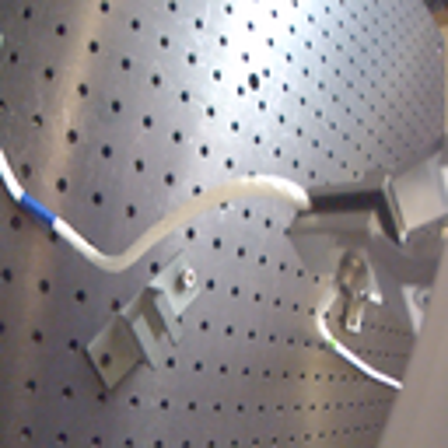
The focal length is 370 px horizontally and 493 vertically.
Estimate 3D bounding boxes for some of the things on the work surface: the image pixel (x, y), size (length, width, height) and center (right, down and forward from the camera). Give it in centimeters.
metal bracket: [134, 334]; [8.8, 3.2, 2.9]; [-4.8, 5.0, 24.1] cm

